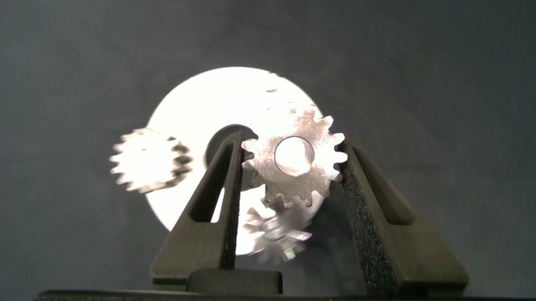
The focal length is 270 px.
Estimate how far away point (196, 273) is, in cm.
6.2
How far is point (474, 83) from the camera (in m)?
0.213
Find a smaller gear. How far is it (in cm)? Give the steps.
Pixel: (292, 160)
Opposite edges: (262, 117), (328, 192)
Size in pixels = √((328 − 262)² + (192 − 117)²) = 100 px
Actual size ≈ 3.8 cm
Distance = focal length × actual size / size in pixels = 270 × 3.8 / 100 = 10.3 cm
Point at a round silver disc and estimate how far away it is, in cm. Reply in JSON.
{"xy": [201, 99], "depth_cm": 21.4}
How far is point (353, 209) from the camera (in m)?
0.102
